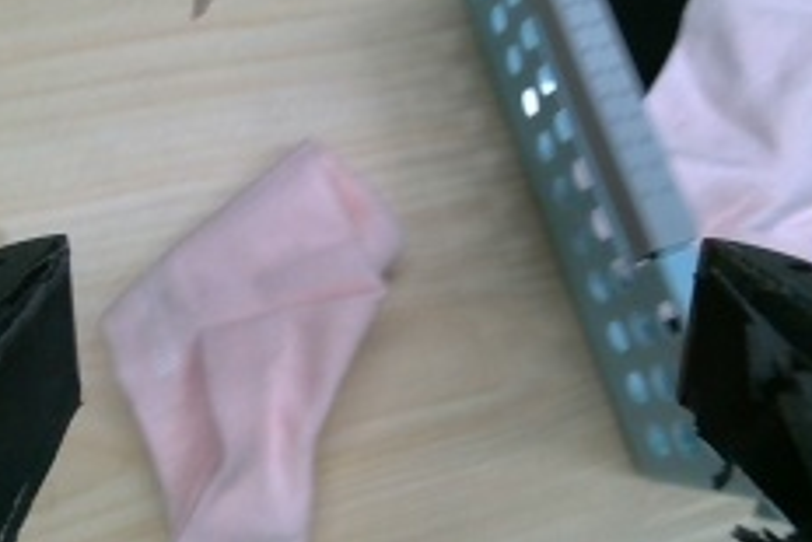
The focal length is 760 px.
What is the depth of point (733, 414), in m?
0.086
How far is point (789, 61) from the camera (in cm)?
23.6
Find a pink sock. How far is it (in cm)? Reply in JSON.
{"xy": [253, 379], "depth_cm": 23.1}
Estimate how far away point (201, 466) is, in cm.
22.3
